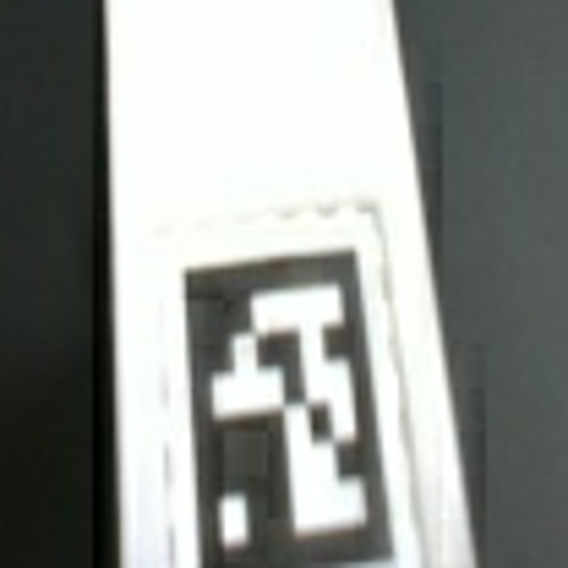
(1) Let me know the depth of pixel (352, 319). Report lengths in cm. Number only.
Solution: 9.8
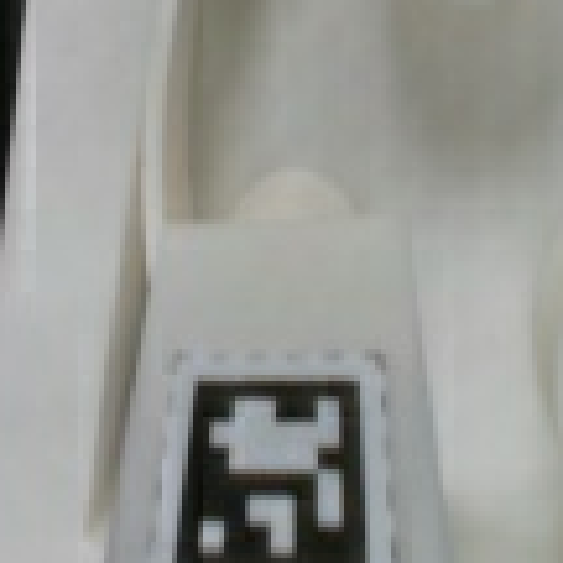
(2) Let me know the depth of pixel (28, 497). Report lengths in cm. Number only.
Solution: 14.2
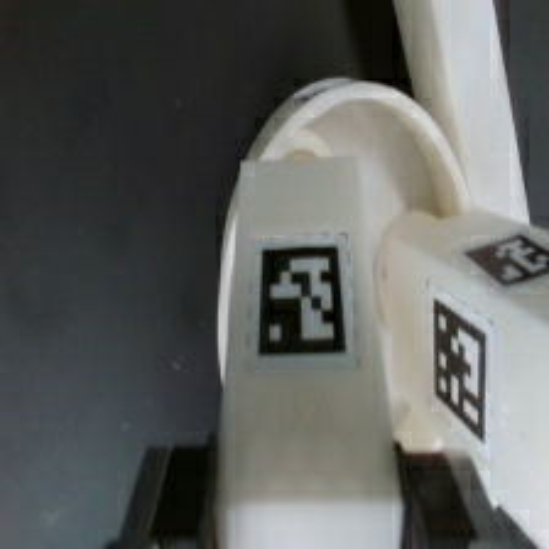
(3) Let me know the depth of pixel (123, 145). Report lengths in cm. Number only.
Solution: 15.4
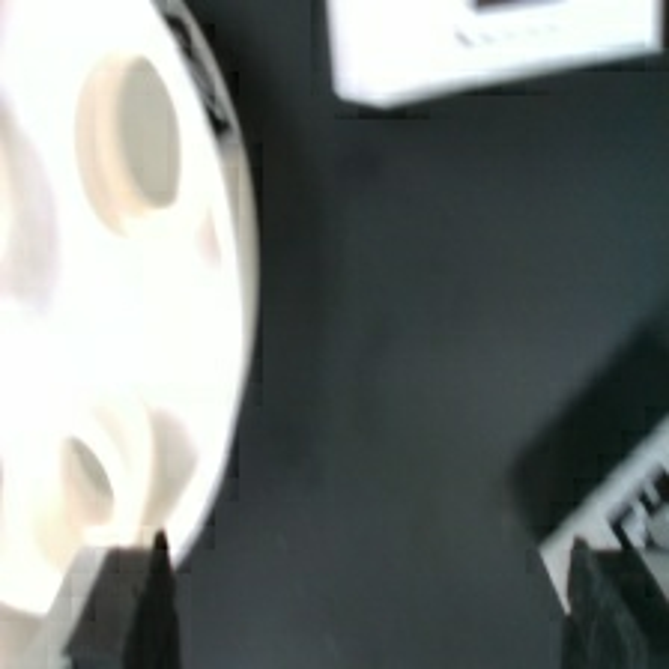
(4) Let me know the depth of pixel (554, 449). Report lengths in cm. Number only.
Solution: 16.1
